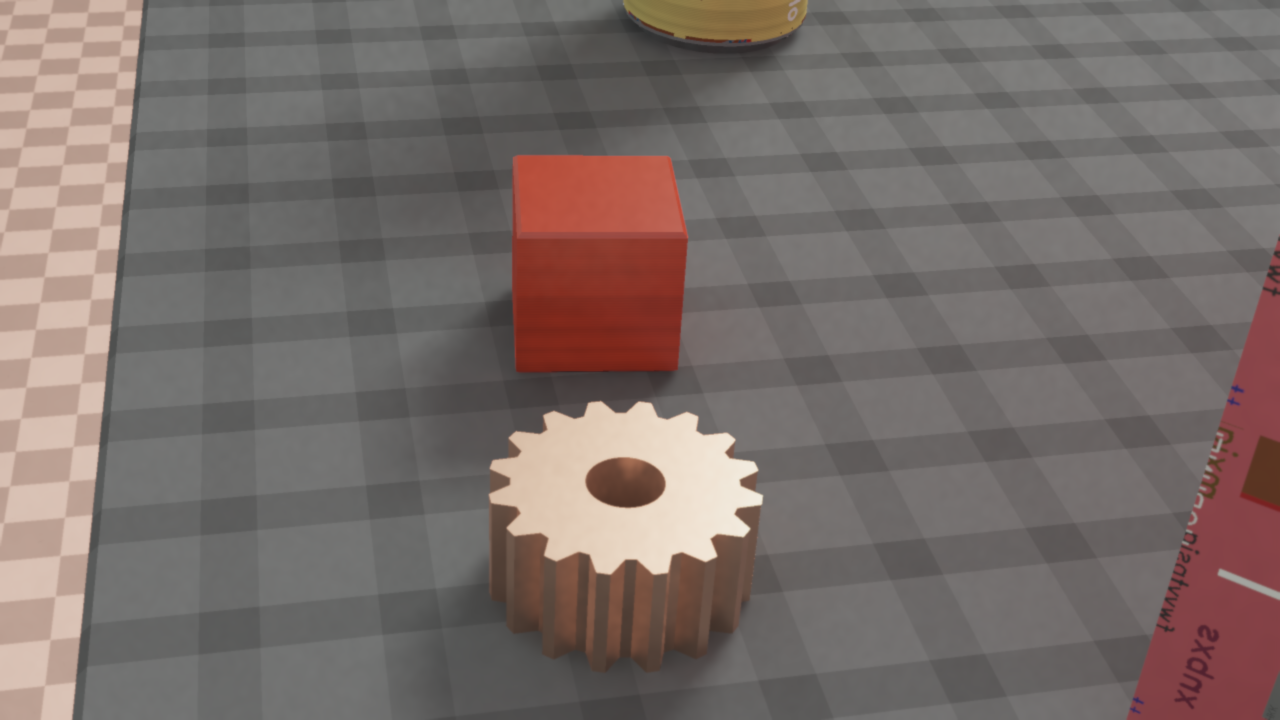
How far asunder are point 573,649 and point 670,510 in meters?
0.028

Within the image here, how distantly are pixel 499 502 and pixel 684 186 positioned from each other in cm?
15.2

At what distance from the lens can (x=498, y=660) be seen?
26.3cm

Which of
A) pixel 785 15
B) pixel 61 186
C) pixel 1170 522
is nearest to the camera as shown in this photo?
pixel 1170 522

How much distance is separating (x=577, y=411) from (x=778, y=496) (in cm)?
4.4

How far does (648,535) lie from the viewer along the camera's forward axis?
25.7 centimetres

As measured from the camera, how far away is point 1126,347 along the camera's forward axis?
34.7 cm

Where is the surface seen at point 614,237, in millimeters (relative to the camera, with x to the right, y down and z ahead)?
(-5, -23, 312)

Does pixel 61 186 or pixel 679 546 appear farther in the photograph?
pixel 61 186

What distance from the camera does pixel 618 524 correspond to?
0.259m

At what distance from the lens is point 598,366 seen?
328 millimetres

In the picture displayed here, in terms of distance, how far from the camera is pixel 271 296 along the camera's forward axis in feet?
1.138

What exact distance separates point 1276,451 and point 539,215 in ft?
0.492

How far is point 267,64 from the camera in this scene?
44.0 centimetres

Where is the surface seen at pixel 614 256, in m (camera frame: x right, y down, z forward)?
(-0.005, -0.020, 0.314)

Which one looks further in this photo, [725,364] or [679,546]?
[725,364]

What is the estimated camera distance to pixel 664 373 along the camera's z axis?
331 millimetres
